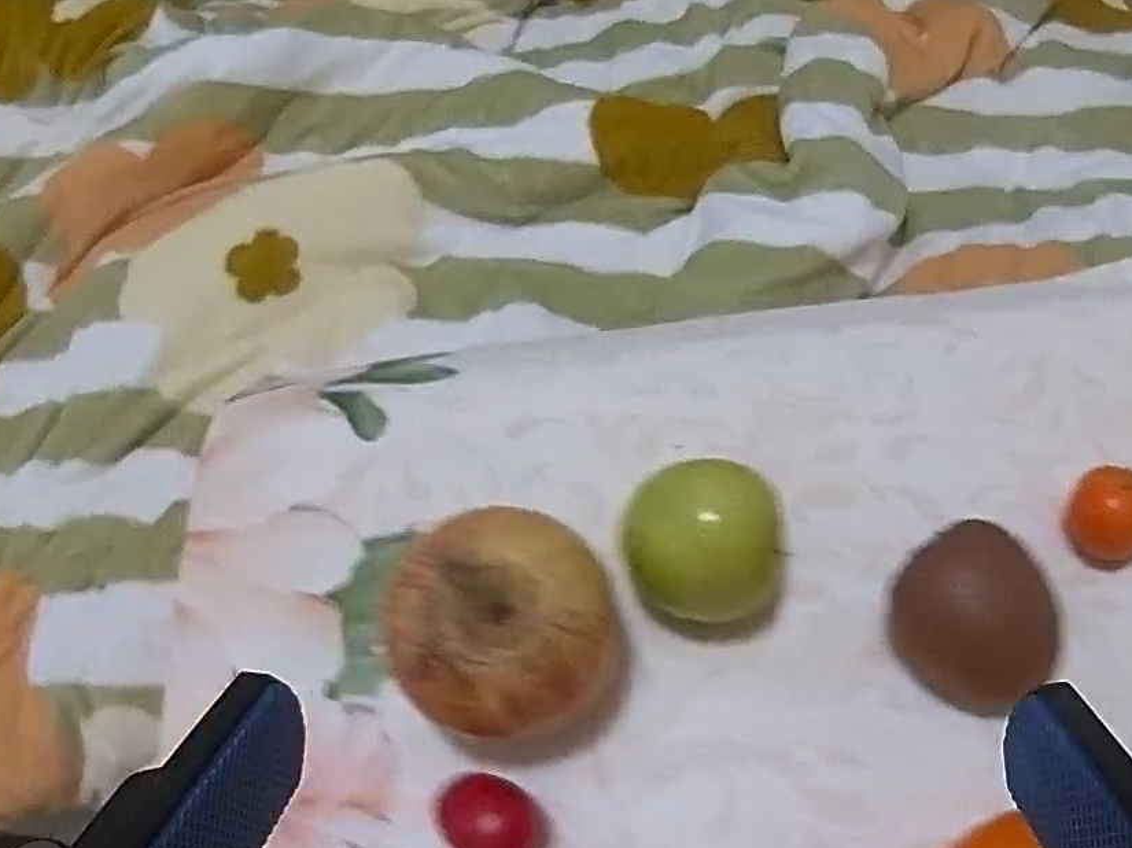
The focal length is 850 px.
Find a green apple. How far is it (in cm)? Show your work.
Pixel: (699, 535)
Endpoints: (701, 458), (701, 623)
Span in pixels = 623 - 458 = 165 px
Physical span ≈ 5.2 cm
Distance = focal length · physical span / span in pixels = 850 · 5.2 / 165 = 26.8 cm
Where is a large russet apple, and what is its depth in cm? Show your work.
Pixel: (500, 616)
Endpoints: (468, 510), (529, 737)
Span in pixels = √((529 - 468)² + (737 - 510)²) = 235 px
Physical span ≈ 6.9 cm
Distance = focal length · physical span / span in pixels = 850 · 6.9 / 235 = 25.0 cm
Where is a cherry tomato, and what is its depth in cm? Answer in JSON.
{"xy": [493, 819], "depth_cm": 22.9}
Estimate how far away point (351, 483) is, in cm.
32.6
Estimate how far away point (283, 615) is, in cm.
29.2
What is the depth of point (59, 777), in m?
0.452
